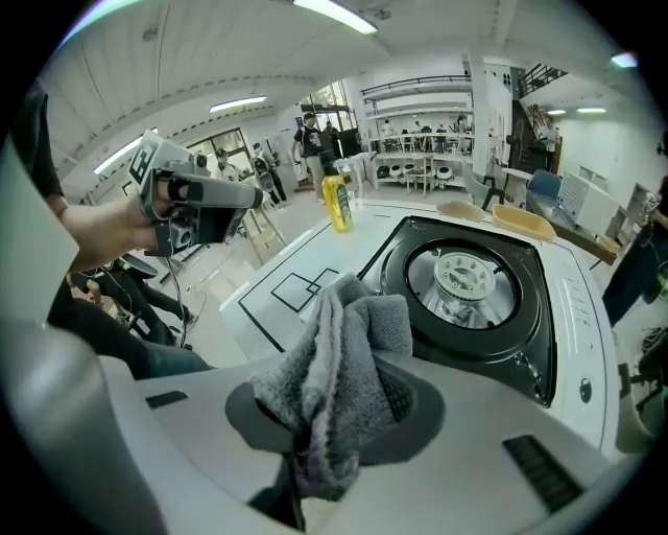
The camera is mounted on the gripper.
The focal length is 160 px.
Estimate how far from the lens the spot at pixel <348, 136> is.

Approximately 2.25 metres.

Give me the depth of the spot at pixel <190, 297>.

The spot at pixel <190, 297> sits about 2.03 metres away.

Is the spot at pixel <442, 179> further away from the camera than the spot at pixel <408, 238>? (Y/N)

Y

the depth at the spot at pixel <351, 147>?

Roughly 2.37 metres.

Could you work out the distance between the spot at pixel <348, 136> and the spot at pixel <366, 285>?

approx 3.14 metres

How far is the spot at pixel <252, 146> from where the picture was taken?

It's 3.64 metres away.

